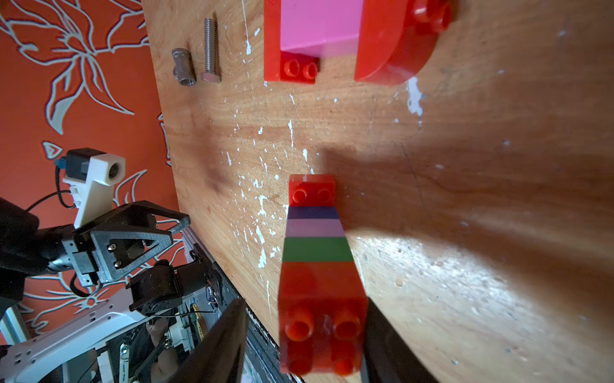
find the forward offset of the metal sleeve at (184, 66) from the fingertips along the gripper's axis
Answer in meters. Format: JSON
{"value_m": 0.322}
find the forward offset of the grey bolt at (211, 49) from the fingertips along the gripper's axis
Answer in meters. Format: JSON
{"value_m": 0.244}
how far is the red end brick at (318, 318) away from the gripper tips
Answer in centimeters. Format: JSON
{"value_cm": 2.0}
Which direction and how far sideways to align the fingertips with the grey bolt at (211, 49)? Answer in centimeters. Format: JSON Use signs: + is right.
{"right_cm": -11.3}
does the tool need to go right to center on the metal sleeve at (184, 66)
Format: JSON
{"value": false}
